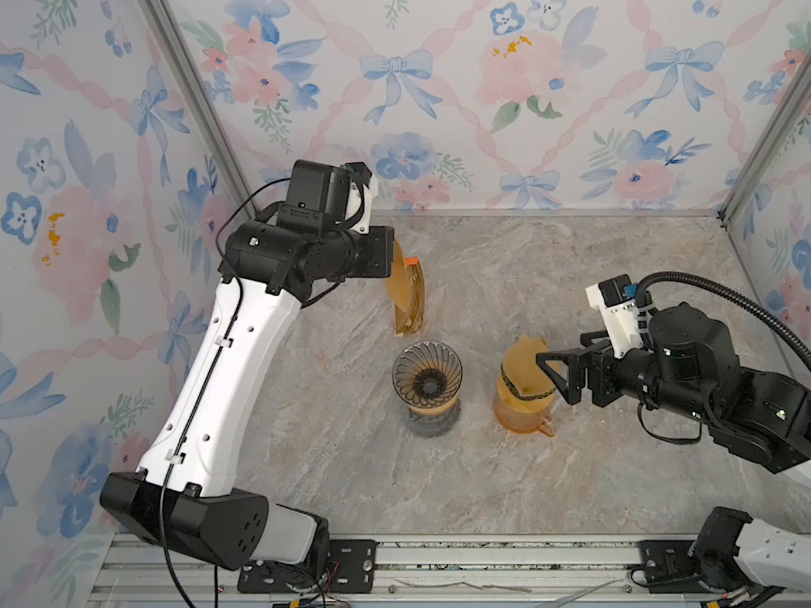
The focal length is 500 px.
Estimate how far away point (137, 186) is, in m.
0.86
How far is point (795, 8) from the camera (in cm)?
90.8
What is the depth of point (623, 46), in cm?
96.6
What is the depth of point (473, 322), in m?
1.05
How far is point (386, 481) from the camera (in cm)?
83.6
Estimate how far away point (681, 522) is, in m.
0.80
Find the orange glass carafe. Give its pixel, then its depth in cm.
(526, 422), 90.6 cm
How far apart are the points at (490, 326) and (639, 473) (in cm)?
38.2
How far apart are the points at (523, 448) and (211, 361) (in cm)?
60.7
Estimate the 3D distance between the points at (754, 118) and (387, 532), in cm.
109.7
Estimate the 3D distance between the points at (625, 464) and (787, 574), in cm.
29.7
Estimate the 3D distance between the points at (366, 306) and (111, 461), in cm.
50.1
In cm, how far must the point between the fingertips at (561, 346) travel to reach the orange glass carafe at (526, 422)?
28.6
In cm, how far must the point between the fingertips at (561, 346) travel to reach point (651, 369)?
14.6
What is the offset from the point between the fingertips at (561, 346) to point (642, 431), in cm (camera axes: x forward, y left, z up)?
-10.0, -7.5, -8.2
